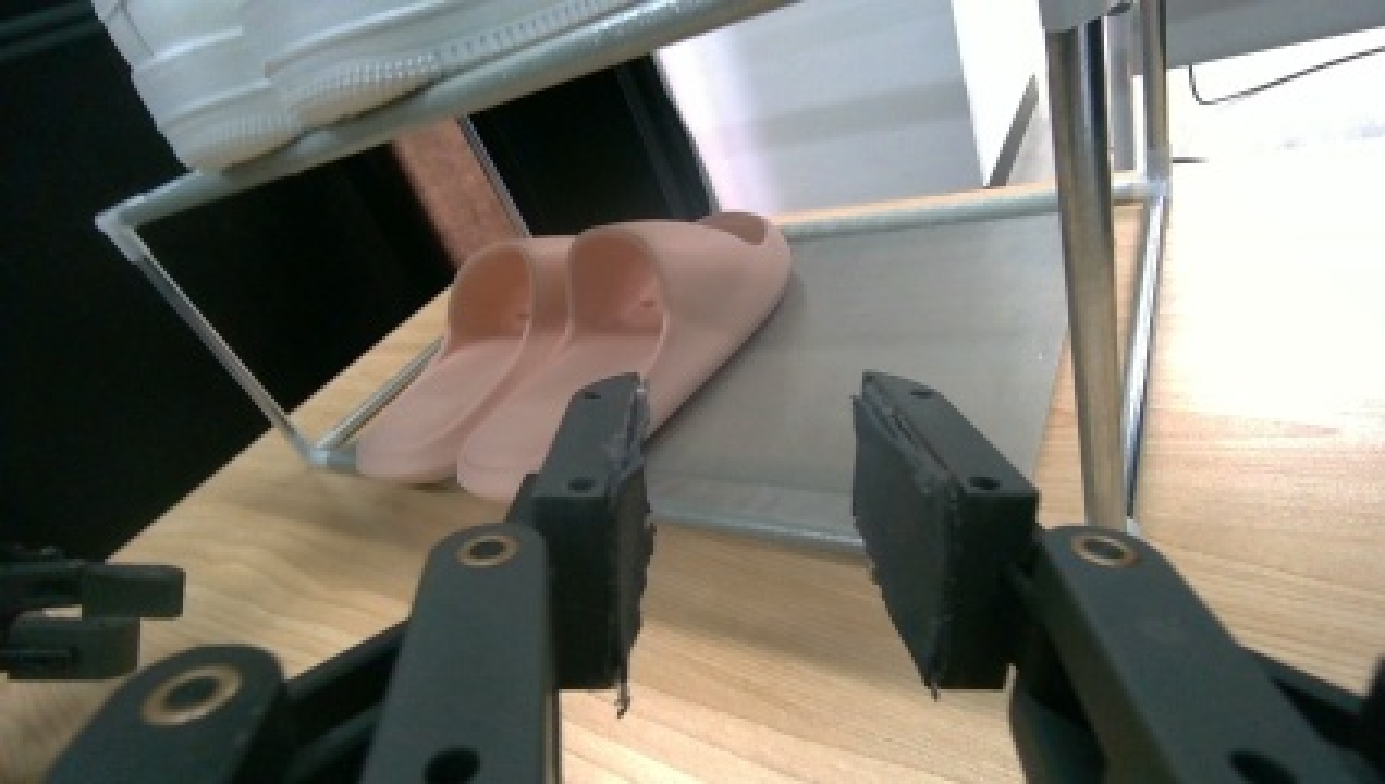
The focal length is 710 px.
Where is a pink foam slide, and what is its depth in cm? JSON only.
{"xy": [507, 305], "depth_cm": 48.1}
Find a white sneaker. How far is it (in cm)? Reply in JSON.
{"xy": [223, 122], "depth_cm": 24.9}
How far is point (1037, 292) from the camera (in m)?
0.338
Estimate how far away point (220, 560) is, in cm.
43.1
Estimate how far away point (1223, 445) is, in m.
0.238
